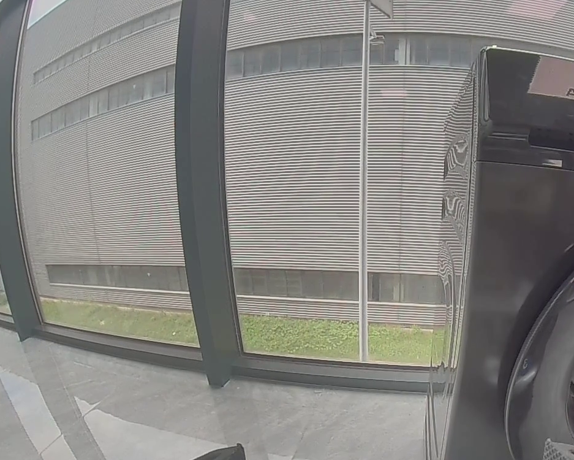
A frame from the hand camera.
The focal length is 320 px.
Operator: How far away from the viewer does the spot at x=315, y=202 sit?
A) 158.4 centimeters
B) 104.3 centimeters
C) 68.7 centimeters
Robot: B)
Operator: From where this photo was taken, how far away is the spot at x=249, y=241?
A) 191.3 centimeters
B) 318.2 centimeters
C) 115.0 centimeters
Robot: C)
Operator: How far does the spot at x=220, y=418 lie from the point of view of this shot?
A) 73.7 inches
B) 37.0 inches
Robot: B)
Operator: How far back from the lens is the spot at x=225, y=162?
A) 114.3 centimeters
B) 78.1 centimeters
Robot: A)
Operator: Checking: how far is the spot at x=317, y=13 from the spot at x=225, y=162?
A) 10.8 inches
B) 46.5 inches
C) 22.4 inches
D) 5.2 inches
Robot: C)
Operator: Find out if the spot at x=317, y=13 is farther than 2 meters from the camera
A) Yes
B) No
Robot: B)
